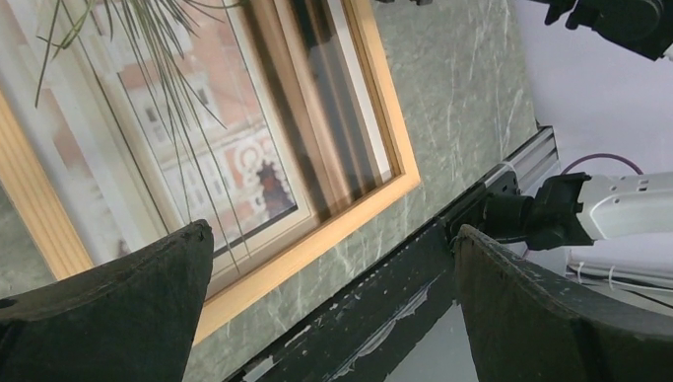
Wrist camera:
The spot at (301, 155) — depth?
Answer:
The spot at (301, 155) appears at a camera distance of 394 millimetres.
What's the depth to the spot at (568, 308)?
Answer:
The depth of the spot at (568, 308) is 76 millimetres.
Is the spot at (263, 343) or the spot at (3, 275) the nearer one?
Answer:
Of the spot at (263, 343) and the spot at (3, 275), the camera is closer to the spot at (3, 275).
